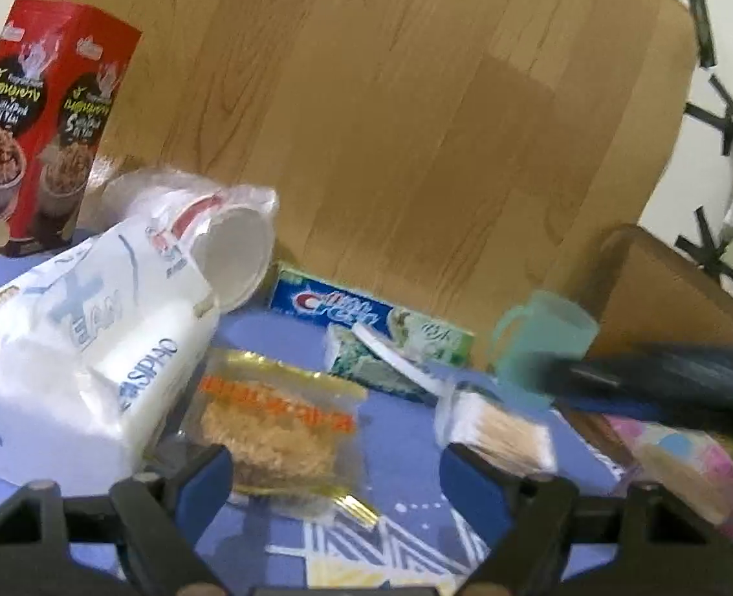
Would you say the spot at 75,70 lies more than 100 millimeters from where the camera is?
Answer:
yes
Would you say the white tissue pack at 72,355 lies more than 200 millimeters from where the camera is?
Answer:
no
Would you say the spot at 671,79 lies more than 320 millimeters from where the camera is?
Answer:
yes
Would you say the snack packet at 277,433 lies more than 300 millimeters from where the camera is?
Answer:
no
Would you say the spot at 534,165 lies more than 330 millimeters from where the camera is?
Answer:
yes
